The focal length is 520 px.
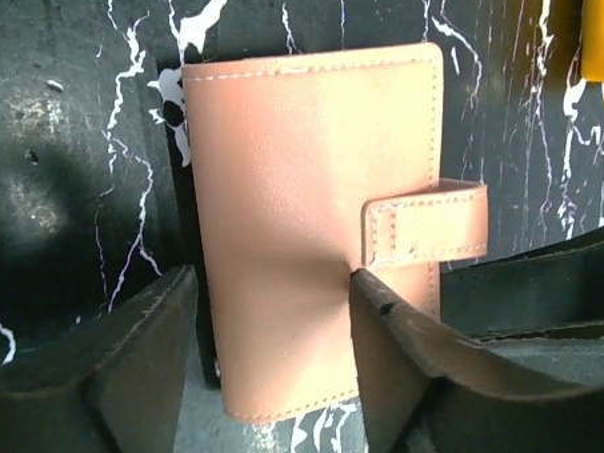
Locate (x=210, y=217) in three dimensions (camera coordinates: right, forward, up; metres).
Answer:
(-0.025, 0.141, 0.002)

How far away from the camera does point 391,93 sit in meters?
0.15

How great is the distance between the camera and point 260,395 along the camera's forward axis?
154 millimetres

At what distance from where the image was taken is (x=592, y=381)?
14.5cm

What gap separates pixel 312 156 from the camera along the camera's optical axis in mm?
141

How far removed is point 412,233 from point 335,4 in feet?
0.25

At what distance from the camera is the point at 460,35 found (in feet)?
0.67

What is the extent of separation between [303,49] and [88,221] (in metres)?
0.08

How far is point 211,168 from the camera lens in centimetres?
13.7

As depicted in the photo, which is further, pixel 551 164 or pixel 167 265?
pixel 551 164

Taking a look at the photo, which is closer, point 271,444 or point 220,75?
point 220,75

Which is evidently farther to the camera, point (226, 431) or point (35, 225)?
point (226, 431)

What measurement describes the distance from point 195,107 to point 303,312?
0.07m

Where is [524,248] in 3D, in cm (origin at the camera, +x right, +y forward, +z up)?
(11.3, 27.0, -1.1)

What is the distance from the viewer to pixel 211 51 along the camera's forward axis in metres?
0.14

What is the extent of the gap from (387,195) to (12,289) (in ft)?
0.34

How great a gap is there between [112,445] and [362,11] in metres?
0.15

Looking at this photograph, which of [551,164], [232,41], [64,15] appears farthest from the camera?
[551,164]

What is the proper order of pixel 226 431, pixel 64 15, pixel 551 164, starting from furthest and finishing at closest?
1. pixel 551 164
2. pixel 226 431
3. pixel 64 15

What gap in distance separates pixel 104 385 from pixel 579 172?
288 millimetres

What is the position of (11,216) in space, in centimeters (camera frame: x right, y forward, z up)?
(-6.9, 11.9, 0.2)

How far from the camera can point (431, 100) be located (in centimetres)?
15.2

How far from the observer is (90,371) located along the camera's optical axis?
74mm
